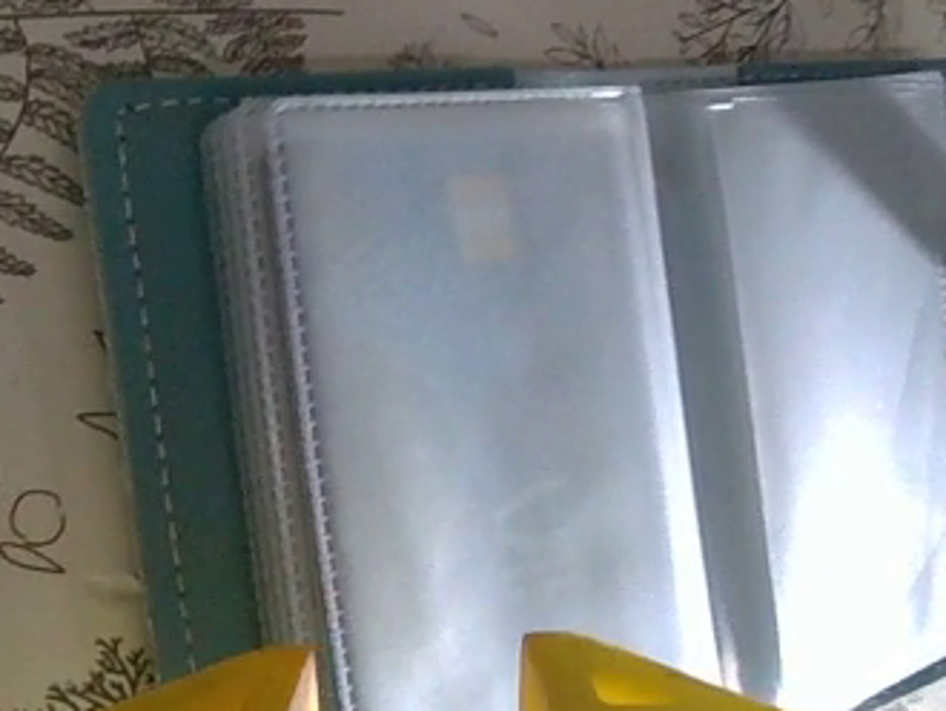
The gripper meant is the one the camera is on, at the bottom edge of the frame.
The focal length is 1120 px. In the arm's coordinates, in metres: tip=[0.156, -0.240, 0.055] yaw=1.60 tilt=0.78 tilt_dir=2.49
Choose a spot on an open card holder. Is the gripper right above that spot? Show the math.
Open card holder: at (591, 428)
Going straight down, the gripper lands at: (261, 636)
Error right in the picture ≈ 0.045 m
Error up in the picture ≈ 0.022 m
Picture right, in the arm's axes = (cos(yaw), sin(yaw)) = (cos(1.60), sin(1.60)) = (-0.029, 1.000)
Picture up, in the arm's axes = (-sin(yaw), cos(yaw)) = (-1.000, -0.029)
Move = error right · picture right + error up · picture up = 0.045 · (-0.029, 1.000) + 0.022 · (-1.000, -0.029) = (-0.023, 0.044) m
Target = tip + move = (0.156, -0.240) + (-0.023, 0.044) = (0.133, -0.196) m
Distance to move = √((-0.023)² + 0.044²) = 0.050 m
Lined up (within 0.02 m)? 0.050 ≥ 0.02, so no
